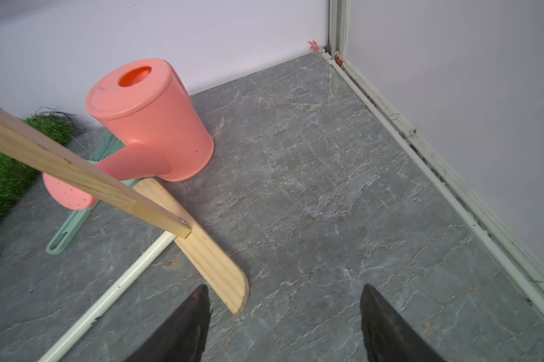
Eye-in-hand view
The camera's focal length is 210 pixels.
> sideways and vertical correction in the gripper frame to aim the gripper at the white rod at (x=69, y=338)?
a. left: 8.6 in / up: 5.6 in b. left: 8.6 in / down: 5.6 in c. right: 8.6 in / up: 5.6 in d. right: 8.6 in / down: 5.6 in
b. left: 8.6 in / down: 5.6 in
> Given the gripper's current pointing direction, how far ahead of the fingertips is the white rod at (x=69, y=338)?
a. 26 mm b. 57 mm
b. 57 mm
